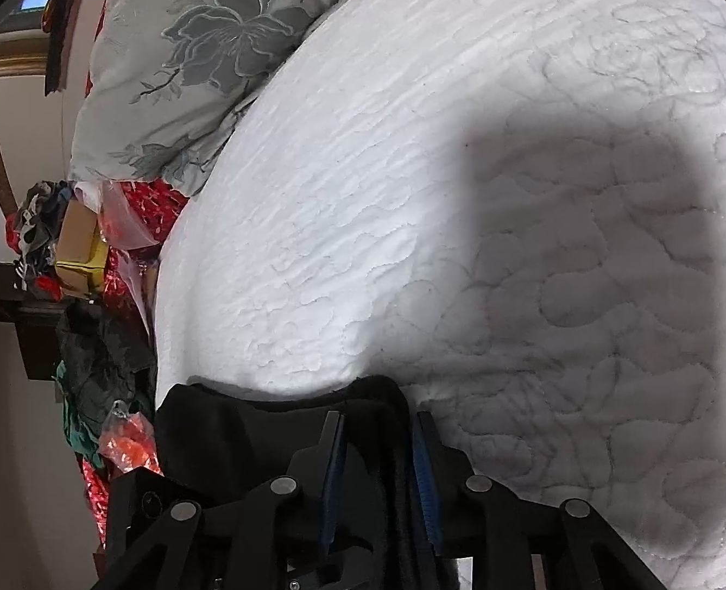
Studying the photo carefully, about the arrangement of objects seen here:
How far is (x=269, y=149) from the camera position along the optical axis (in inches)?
10.09

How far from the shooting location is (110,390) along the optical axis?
70.0cm

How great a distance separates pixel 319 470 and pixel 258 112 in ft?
1.145

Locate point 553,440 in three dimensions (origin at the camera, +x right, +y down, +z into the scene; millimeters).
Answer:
(55, 40, 78)

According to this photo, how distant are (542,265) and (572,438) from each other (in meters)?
0.050

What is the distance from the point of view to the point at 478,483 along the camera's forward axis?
0.235ft

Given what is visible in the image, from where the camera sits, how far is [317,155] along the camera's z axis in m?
0.194

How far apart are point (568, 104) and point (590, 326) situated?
7.1 cm

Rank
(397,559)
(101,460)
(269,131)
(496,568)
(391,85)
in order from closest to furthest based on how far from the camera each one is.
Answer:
(496,568) < (397,559) < (391,85) < (269,131) < (101,460)

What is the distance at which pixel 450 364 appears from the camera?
11.0 cm

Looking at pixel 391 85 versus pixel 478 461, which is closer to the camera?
pixel 478 461

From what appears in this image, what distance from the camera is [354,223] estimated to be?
0.520ft

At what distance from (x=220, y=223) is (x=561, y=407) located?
0.343 meters

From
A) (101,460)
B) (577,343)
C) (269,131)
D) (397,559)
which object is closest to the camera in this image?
(577,343)

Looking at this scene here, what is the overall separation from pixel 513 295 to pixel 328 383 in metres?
0.102

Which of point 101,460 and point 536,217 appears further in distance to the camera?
point 101,460

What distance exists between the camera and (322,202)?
0.598ft

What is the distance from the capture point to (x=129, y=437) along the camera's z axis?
0.631 m

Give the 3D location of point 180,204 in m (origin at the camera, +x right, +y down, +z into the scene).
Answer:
(-0.454, -0.238, 0.730)

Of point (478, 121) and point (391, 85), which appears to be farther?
point (391, 85)

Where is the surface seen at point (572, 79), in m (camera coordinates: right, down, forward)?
(0.068, -0.075, 0.078)

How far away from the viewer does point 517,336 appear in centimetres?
9.2

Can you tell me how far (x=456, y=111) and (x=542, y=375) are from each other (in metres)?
0.103
